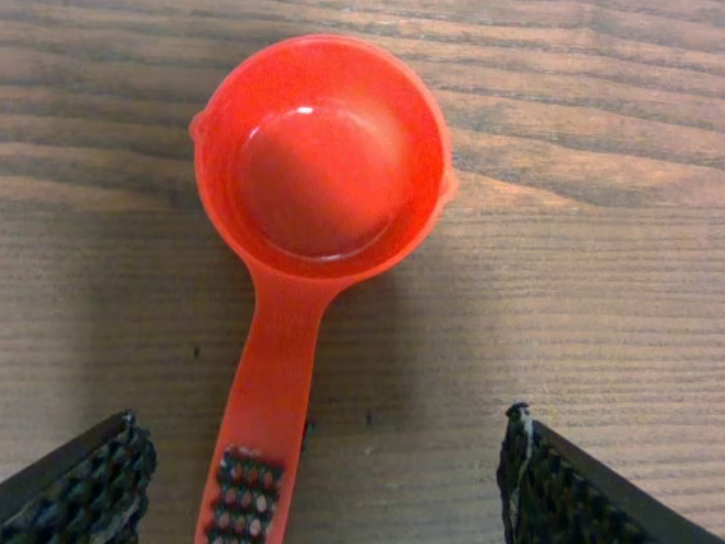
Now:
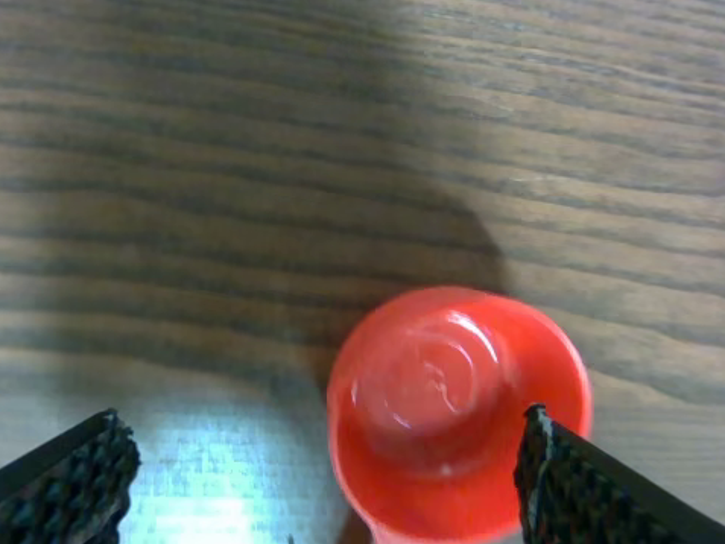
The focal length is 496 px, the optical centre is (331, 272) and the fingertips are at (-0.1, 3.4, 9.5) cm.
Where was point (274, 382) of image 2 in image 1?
[173, 195]
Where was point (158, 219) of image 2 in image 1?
[66, 66]
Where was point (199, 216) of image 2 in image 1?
[102, 62]
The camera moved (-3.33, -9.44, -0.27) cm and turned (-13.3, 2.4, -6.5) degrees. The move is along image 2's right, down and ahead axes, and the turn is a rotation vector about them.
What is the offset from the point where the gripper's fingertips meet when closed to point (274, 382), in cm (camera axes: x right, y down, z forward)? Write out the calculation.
Same point in image 1: (173, 195)
Lens distortion: small
Without the rotation = (173, 195) rotated by (13.3, -2.4, 6.5) degrees = (155, 48)
Shift in y = 48 - 382 = -334 px
Pixels from centre = 48 - 272 = -224 px
Depth = (focal length · move down - pixels from centre · move ahead) / shift = (496 · (-9.44) - (-224) · (-0.27)) / (-334) = (-4682.24 - 60.48) / (-334) = -4742.72 / (-334) = 14.2 cm
Right of the camera = (x - centre x) · depth / focal length = (274 - 331) · 14.2 / 496 = -1.6 cm
Down from the camera = (y - centre y) · depth / focal length = (382 - 272) · 14.2 / 496 = 3.1 cm
From the fingertips = (right, down, depth) - fingertips = (-1.6, 3.1, 14.2) - (-0.1, 3.4, 9.5) = (-1.5, -0.3, 4.7) cm
Is that point where the fingertips would close? no
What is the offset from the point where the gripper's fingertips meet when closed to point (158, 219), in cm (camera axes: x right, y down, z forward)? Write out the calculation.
Same point in image 1: (66, 66)
Lens distortion: small
Without the rotation = (66, 66) rotated by (13.3, -2.4, 6.5) degrees = (33, -132)
Shift in y = -132 - 219 = -351 px
Pixels from centre = -132 - 272 = -404 px
Depth = (focal length · move down - pixels from centre · move ahead) / shift = (496 · (-9.44) - (-404) · (-0.27)) / (-351) = (-4682.24 - 109.08) / (-351) = -4791.32 / (-351) = 13.7 cm
Right of the camera = (x - centre x) · depth / focal length = (158 - 331) · 13.7 / 496 = -4.8 cm
Down from the camera = (y - centre y) · depth / focal length = (219 - 272) · 13.7 / 496 = -1.5 cm
From the fingertips = (right, down, depth) - fingertips = (-4.8, -1.5, 13.7) - (-0.1, 3.4, 9.5) = (-4.7, -4.9, 4.2) cm
Is that point where the fingertips would close? no
